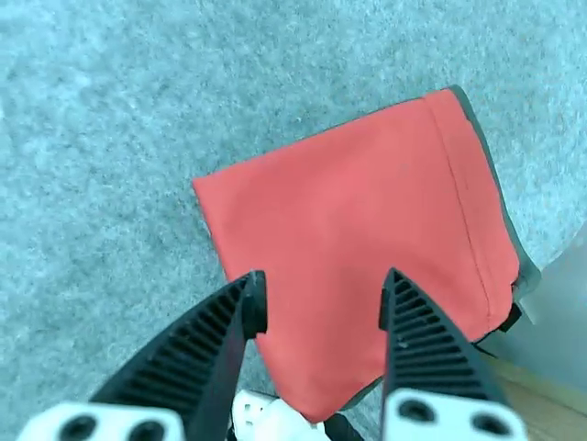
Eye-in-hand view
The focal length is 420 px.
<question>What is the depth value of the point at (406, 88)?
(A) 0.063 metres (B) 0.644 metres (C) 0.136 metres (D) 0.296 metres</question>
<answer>D</answer>
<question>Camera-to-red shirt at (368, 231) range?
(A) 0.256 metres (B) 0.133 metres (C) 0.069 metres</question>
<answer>A</answer>
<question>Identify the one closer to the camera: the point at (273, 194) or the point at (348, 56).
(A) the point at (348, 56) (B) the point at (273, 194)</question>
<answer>B</answer>
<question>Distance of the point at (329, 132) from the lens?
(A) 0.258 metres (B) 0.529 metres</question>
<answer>A</answer>
